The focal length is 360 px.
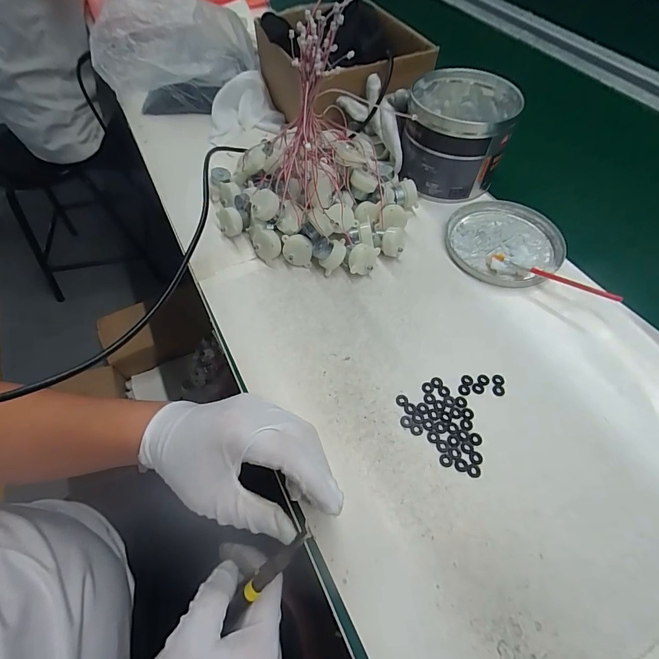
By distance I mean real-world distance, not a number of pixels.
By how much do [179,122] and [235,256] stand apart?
31.3 centimetres

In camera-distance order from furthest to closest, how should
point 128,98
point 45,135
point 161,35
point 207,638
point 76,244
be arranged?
point 76,244, point 45,135, point 128,98, point 161,35, point 207,638

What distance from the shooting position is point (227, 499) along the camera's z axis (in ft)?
0.804

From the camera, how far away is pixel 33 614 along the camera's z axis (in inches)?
10.10

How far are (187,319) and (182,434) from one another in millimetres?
805

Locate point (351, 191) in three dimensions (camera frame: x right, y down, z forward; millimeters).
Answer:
(26, -162, 429)

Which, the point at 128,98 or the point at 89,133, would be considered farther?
the point at 89,133

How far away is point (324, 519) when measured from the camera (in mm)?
274

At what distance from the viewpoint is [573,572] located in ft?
0.837

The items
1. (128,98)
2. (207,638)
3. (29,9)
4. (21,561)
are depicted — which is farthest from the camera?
(29,9)

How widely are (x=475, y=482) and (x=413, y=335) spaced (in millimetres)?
139

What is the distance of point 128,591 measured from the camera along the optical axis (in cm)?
34.9

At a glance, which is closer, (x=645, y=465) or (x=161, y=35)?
(x=645, y=465)

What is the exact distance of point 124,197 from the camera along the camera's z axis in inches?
47.59

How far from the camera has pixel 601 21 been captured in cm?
114.8

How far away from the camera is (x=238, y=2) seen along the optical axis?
2.462 feet

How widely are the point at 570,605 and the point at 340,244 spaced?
349 mm

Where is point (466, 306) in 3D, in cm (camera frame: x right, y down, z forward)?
(14.4, -2.4, 38.2)

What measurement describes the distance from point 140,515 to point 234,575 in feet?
0.720

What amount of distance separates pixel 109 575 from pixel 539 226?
0.577 metres

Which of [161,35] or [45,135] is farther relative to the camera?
[45,135]

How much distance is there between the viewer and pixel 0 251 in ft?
4.577

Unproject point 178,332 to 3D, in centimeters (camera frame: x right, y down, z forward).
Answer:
(-41.4, 0.8, 100.2)
